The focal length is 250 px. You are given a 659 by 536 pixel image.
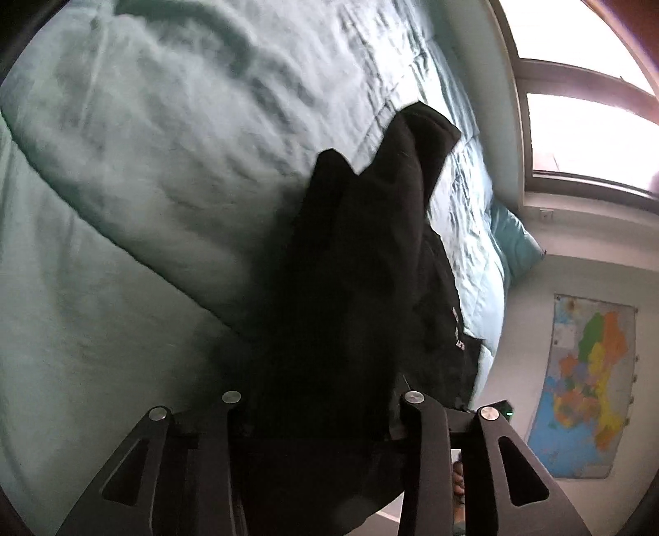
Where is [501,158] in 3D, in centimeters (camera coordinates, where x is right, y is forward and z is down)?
(70.1, 73.2, -47.3)

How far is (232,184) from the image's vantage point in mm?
107

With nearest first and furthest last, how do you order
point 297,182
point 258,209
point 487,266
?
point 258,209 → point 297,182 → point 487,266

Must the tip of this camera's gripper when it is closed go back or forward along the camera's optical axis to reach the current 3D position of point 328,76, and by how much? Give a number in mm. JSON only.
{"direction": "forward", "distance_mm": 28}

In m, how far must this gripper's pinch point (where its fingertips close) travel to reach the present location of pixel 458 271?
0.650

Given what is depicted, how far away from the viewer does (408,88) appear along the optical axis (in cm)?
30.0

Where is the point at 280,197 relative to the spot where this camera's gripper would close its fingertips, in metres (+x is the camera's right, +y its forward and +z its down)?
(-0.024, 0.002, -0.079)

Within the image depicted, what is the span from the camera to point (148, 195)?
0.075m

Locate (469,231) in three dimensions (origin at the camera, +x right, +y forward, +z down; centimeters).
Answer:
(46.5, 70.4, -14.8)

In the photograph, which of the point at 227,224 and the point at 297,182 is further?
the point at 297,182

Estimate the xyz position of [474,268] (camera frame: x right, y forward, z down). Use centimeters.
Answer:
(50.6, 74.7, -3.4)

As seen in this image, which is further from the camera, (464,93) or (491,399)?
(491,399)

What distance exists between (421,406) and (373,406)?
0.017 m

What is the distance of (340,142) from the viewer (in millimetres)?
185

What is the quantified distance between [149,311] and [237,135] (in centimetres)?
9.0

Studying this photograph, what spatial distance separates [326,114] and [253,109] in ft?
0.242

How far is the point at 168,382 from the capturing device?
0.290 ft

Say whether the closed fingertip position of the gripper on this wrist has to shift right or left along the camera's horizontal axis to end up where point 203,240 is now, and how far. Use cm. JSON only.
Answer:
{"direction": "left", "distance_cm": 5.2}

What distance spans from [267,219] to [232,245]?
0.026m

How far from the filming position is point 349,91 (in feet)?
0.607

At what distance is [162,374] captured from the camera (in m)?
0.086

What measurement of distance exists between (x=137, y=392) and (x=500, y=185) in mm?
1235

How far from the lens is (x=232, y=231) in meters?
0.111

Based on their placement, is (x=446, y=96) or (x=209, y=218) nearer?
(x=209, y=218)

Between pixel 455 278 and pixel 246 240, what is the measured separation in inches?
25.78

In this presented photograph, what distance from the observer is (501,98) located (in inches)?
20.46

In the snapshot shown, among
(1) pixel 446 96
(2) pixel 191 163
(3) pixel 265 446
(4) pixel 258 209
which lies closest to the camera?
(3) pixel 265 446
